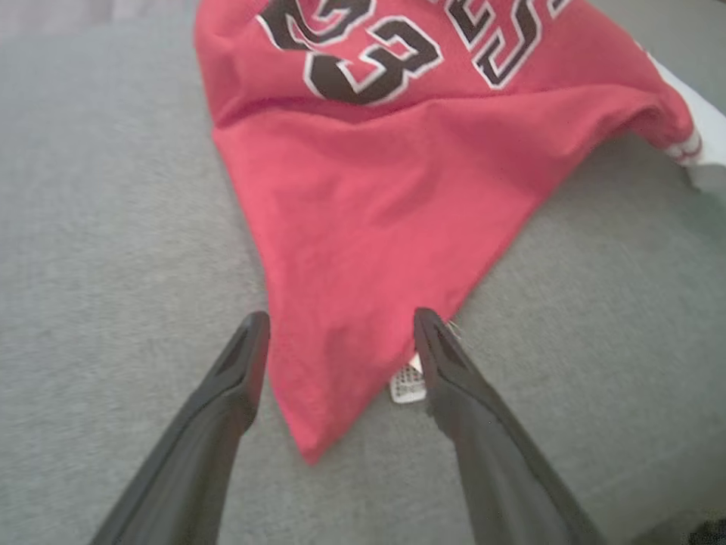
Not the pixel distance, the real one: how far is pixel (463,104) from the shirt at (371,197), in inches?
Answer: 2.6in
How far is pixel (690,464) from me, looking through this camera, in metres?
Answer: 0.157m
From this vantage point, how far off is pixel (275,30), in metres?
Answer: 0.181m
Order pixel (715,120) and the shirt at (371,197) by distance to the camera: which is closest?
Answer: the shirt at (371,197)
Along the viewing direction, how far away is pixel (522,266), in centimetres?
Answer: 18.3cm
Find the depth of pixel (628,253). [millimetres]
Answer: 196mm
